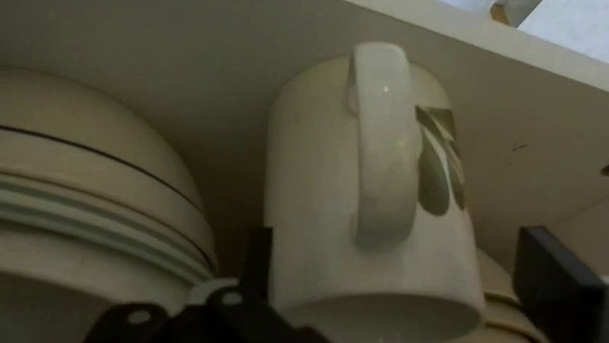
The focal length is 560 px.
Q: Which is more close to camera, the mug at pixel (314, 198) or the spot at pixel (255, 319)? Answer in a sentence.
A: For the mug at pixel (314, 198) versus the spot at pixel (255, 319), closer to the camera is the spot at pixel (255, 319).
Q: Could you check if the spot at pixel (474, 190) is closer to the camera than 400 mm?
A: yes
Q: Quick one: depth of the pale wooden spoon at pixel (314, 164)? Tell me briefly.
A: I can't spot any pale wooden spoon.
